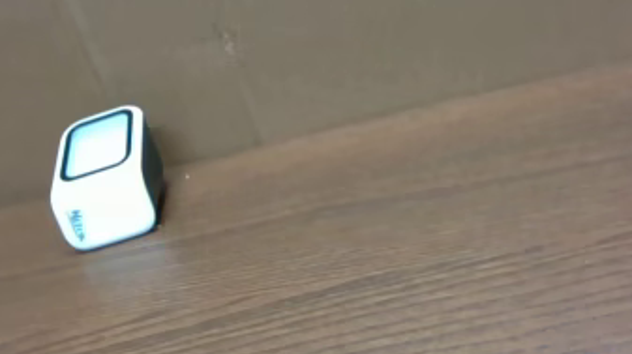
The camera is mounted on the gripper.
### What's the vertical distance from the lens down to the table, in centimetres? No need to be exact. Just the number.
25

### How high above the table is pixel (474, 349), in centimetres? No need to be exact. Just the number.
0

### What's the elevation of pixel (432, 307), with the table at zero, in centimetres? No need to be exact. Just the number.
0

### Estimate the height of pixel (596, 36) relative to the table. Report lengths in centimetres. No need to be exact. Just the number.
3

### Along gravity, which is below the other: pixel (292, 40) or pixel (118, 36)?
pixel (292, 40)

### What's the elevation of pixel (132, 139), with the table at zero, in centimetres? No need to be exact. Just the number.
7

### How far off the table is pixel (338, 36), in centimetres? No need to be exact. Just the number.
9

